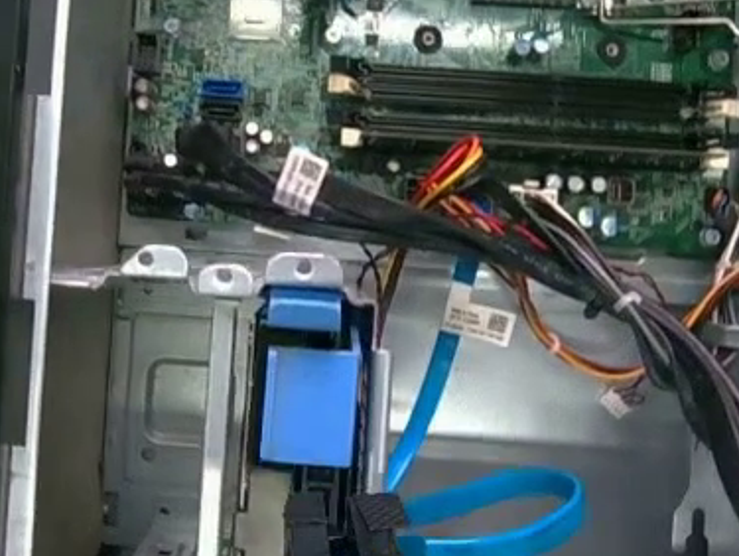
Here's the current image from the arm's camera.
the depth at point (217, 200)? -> approximately 261 millimetres
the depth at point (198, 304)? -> approximately 330 millimetres
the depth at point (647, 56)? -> approximately 326 millimetres
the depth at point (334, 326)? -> approximately 178 millimetres
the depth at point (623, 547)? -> approximately 349 millimetres
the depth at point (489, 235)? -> approximately 263 millimetres
